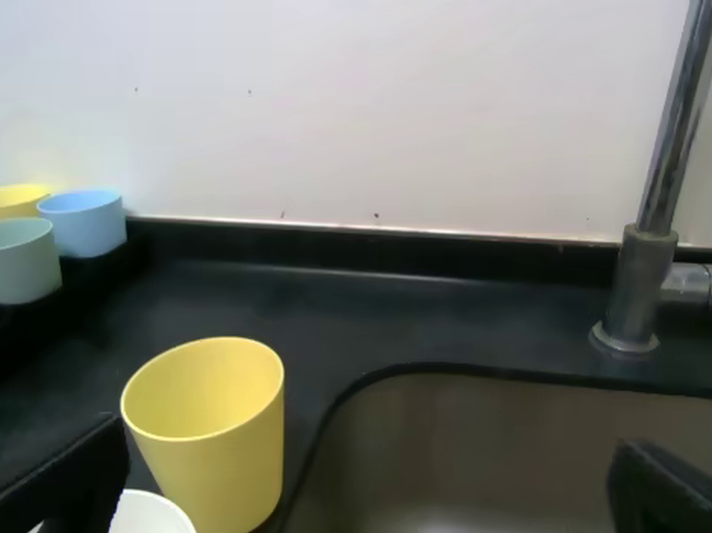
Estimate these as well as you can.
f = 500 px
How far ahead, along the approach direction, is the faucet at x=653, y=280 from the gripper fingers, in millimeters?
about 239mm
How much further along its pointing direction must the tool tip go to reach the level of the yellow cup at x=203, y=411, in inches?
about 5.2in
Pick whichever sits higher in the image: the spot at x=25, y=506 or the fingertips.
the fingertips
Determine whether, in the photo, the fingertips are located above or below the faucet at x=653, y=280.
below
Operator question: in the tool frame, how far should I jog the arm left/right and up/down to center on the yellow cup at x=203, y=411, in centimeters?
left 9.3cm / down 12.1cm
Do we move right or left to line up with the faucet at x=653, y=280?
right
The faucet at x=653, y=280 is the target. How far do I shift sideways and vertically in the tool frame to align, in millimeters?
right 199mm / down 95mm
